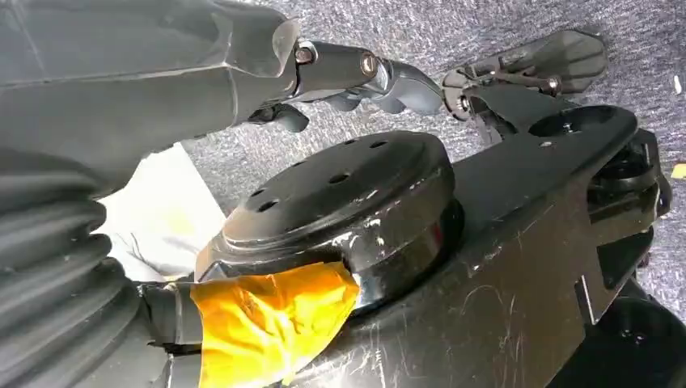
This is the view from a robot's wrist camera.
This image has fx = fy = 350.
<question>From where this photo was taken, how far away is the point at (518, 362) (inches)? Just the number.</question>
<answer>6.3</answer>
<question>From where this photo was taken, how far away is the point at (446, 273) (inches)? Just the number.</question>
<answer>5.3</answer>
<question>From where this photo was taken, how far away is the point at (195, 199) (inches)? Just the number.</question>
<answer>48.5</answer>
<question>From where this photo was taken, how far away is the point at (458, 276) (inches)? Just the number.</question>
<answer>5.4</answer>
